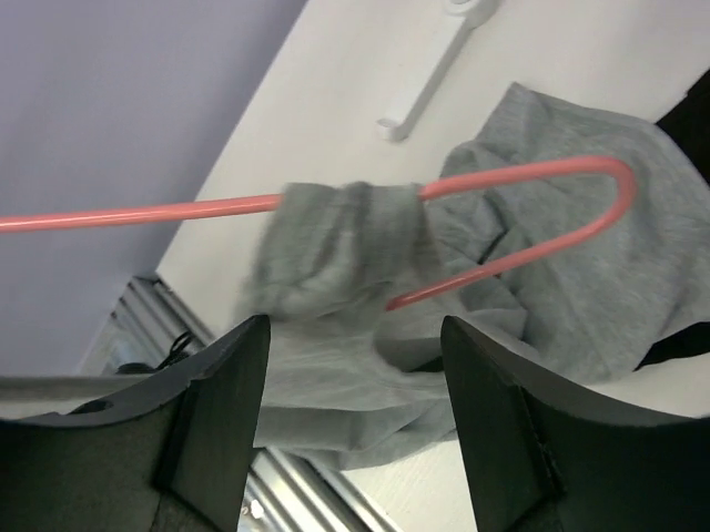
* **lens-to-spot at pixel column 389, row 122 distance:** 49.7 centimetres
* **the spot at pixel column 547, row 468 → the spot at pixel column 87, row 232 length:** 74.2 centimetres
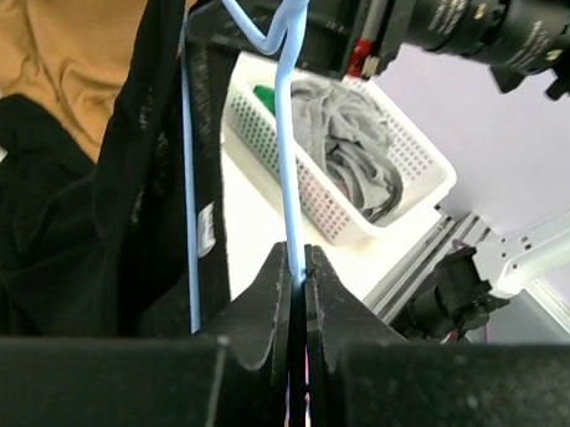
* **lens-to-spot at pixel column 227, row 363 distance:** 3.7 centimetres
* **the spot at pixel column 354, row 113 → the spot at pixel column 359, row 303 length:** 59.9 centimetres
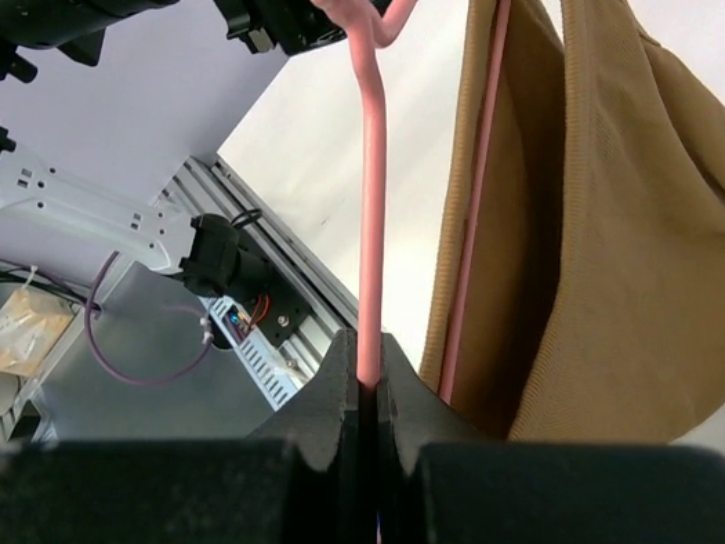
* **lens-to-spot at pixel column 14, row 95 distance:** 71.1 centimetres
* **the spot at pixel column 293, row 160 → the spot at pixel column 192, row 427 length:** 39.2 centimetres
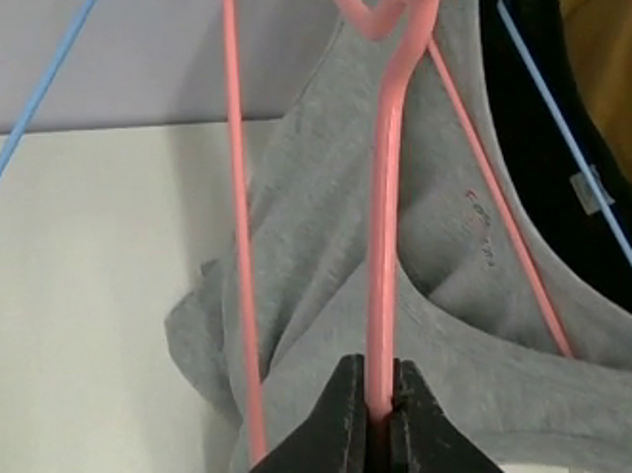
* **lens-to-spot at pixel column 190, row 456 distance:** 52.3 centimetres
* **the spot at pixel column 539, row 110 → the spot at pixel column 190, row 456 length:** 33.5 centimetres
